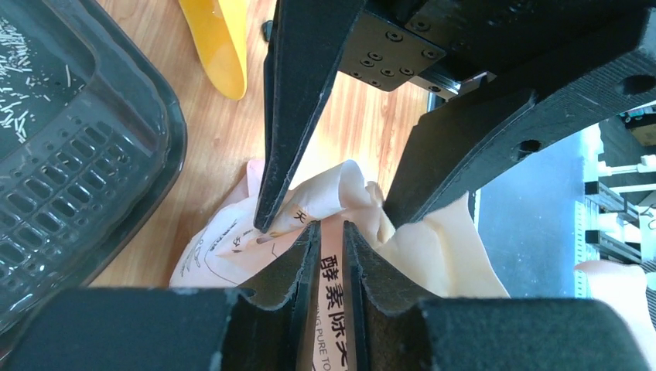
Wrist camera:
Question: Camera distance of the spot at pixel (630, 148) in centimeters? Answer in JSON.
Answer: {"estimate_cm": 332.0}

Question: Let me know whether the spot at pixel (55, 69) is farther from the camera than 40 centimetres. Answer in JSON.
Answer: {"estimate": false}

Question: Find the depth of the spot at pixel (210, 258). Give it in centimeters. Answer in JSON.
Answer: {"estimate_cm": 20.2}

Question: is the camera less than 19 centimetres away from the spot at pixel (617, 86)
Answer in JSON.
Answer: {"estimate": true}

Question: At what distance from the camera does the spot at pixel (141, 269) appear in centimeters? Answer in JSON.
Answer: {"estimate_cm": 26.1}

Question: From the camera, how far is the spot at pixel (213, 256) in centimeters? Answer in JSON.
Answer: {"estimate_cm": 20.0}

Question: Where along the depth axis is the spot at pixel (483, 19), counting from the camera in centimeters? Answer in JSON.
Answer: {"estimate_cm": 9.4}

Question: How far is the spot at pixel (210, 258) away from the spot at pixel (617, 86) in centimeters? Answer in JSON.
Answer: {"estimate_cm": 20.0}

